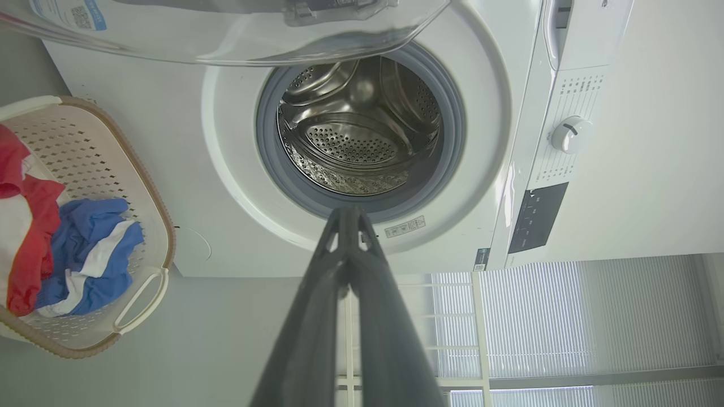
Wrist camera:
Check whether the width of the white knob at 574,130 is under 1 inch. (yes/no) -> no
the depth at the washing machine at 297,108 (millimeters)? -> Its depth is about 821 millimeters.
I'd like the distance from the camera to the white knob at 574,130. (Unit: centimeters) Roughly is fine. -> I'd estimate 42 centimeters.
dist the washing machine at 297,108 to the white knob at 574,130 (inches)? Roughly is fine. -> The distance is about 26 inches.
